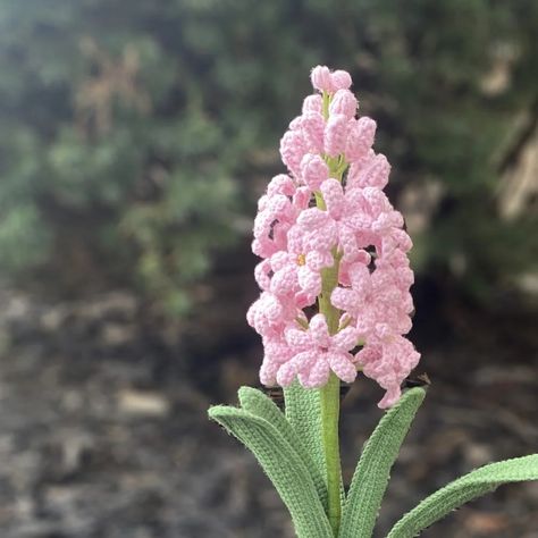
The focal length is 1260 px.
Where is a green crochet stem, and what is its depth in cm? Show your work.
Location: (330, 403)
Endpoints: (335, 253), (335, 535)
Size in the image = 535 - 253 = 282 px
Real size: about 10.7 cm
Depth = focal length * real size / size in the image = 1260 * 10.7 / 282 = 47.8 cm
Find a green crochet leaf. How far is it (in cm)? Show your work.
Location: (285, 430)
Endpoints: (246, 387), (326, 507)
Size in the image = sqrt((326 - 246)^2 + (507 - 387)^2) = 144 px
Real size: about 5.5 cm
Depth = focal length * real size / size in the image = 1260 * 5.5 / 144 = 48.1 cm
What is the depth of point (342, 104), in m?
0.45
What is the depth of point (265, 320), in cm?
45.9
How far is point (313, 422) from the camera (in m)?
0.50
